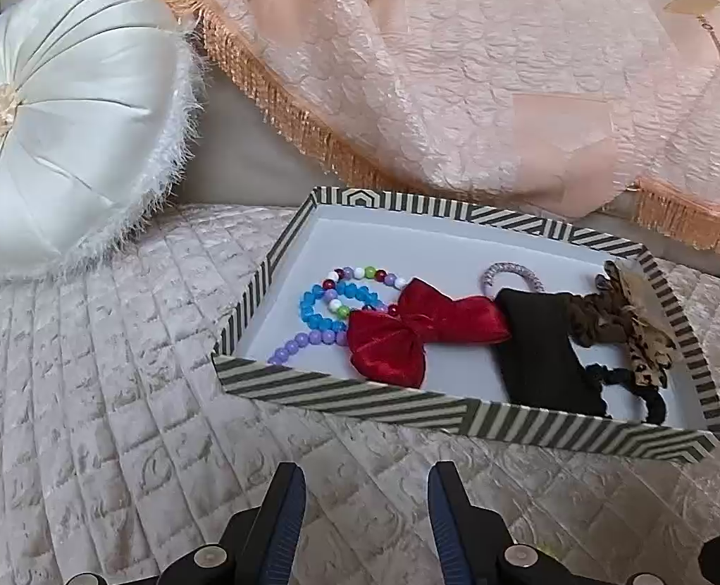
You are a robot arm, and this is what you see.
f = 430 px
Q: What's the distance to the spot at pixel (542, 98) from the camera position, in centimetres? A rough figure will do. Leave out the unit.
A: 36
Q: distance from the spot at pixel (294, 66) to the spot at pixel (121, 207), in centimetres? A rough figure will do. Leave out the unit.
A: 22
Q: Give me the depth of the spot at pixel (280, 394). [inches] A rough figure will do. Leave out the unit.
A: 10
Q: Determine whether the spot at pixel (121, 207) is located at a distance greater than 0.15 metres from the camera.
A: yes
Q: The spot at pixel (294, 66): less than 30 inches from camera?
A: yes
